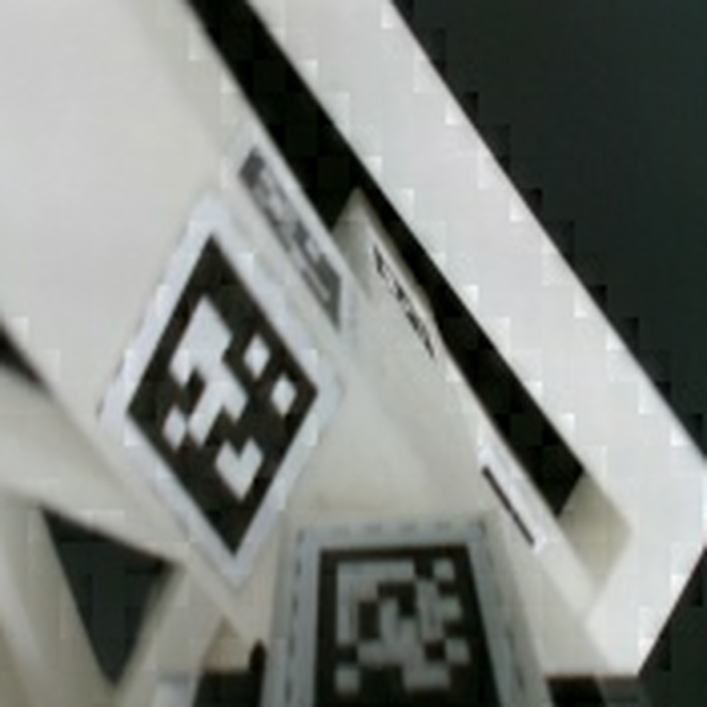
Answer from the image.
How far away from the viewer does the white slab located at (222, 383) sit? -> Roughly 9.3 cm.
